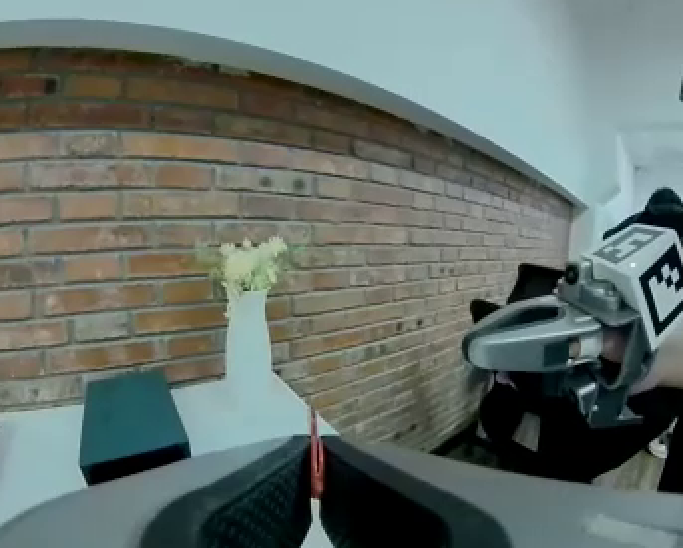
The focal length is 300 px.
**Question:** How far away from the viewer does the point at (106, 62) sit (centimetres)?
**Answer:** approx. 41.6 centimeters

**Question:** How distant is the point at (106, 62) from the point at (345, 391) (centimetres)?
**Answer:** approx. 104.3 centimeters

**Question:** the depth at the point at (439, 230) (centimetres)?
**Answer:** approx. 107.9 centimeters

**Question:** what is distance between the point at (455, 262) and the point at (582, 345)
Report lengths in centimetres.
**Answer:** approx. 102.0 centimeters

**Question:** What distance separates the point at (261, 293) from the camera (centimetres)?
**Answer:** approx. 54.0 centimeters

**Question:** Is the point at (455, 262) nearer the camera than the point at (582, 345), or is it the reverse?
**Answer:** the point at (582, 345)

**Question:** In this picture, how far from the camera is the point at (460, 385) (centimetres)?
**Answer:** approx. 139.5 centimeters

**Question:** Range to the point at (345, 391) (centimetres)?
**Answer:** approx. 91.2 centimeters

